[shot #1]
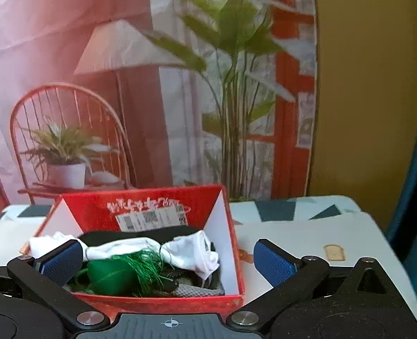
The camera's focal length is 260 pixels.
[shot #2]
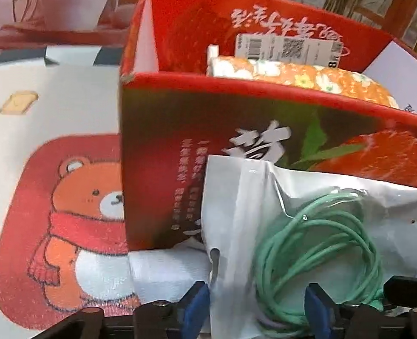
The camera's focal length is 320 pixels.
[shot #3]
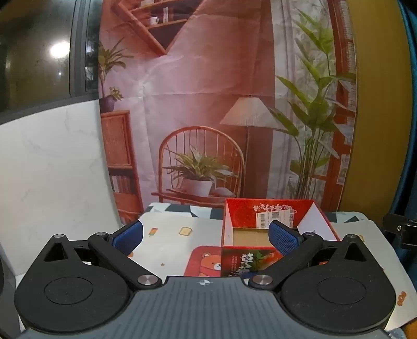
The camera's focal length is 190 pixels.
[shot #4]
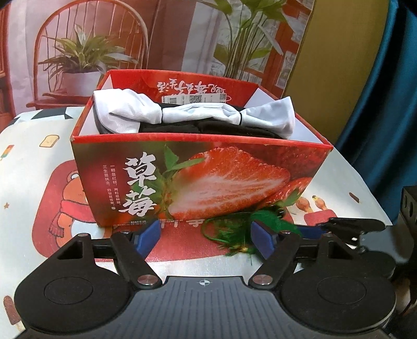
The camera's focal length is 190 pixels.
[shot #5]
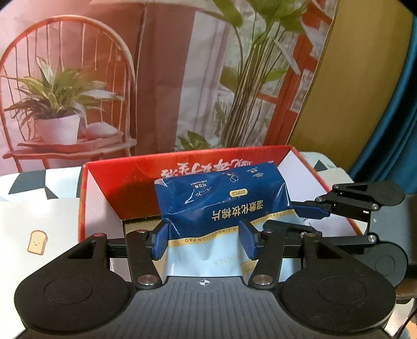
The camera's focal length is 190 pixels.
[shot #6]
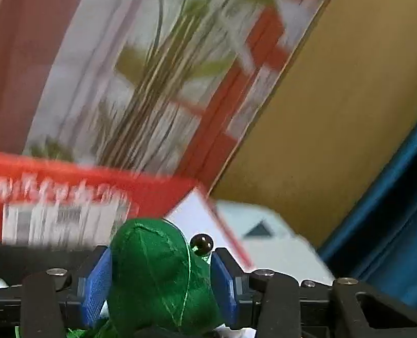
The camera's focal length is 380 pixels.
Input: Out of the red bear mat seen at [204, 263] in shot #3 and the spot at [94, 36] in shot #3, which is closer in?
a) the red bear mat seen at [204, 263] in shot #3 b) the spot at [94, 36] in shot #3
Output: a)
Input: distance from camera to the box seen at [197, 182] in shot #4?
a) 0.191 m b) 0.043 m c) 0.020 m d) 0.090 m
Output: a)
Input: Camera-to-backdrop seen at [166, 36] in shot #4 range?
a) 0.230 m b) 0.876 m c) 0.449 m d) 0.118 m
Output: c)
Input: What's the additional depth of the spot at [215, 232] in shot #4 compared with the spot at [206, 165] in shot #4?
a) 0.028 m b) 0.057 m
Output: b)
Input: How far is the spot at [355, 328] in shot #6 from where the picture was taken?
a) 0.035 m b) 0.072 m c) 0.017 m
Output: b)
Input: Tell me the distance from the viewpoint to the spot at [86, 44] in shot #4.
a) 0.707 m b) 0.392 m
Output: b)
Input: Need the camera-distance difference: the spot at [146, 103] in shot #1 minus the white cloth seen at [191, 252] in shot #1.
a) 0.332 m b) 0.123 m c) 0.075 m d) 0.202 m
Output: a)
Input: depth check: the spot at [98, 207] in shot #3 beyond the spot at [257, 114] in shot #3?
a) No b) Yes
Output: b)
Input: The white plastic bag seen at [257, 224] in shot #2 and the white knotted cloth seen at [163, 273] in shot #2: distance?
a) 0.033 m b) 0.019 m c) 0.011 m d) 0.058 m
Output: d)
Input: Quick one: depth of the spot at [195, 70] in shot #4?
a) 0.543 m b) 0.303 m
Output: a)
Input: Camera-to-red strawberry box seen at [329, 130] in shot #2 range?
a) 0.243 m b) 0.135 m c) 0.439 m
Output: b)
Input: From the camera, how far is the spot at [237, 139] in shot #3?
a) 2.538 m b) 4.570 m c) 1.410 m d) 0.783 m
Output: d)
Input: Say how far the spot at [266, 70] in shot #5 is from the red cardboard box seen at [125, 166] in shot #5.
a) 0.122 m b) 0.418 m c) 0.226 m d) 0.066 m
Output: b)
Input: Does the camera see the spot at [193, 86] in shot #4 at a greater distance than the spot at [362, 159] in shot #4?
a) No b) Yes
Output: a)
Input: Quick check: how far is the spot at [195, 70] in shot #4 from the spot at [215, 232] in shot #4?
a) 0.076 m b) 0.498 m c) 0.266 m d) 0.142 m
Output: b)
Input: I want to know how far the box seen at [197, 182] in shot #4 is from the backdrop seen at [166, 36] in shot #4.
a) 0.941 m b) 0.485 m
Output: b)
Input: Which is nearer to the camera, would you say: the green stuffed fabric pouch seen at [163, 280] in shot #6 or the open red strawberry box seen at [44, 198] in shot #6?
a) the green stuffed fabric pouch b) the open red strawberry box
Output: a)
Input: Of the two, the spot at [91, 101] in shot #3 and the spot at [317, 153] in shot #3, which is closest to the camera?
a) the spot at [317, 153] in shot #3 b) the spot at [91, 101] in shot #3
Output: a)
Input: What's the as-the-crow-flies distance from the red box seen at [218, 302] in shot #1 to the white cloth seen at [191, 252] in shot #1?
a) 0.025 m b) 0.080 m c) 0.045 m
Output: b)
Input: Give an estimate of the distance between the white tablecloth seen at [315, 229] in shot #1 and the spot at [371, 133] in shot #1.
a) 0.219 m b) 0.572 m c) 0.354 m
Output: c)
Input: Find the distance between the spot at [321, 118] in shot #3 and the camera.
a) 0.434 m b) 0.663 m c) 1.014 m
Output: b)
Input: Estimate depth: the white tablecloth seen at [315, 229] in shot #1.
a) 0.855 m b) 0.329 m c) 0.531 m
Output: c)
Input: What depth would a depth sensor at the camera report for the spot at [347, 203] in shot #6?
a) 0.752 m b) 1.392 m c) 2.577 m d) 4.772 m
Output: a)
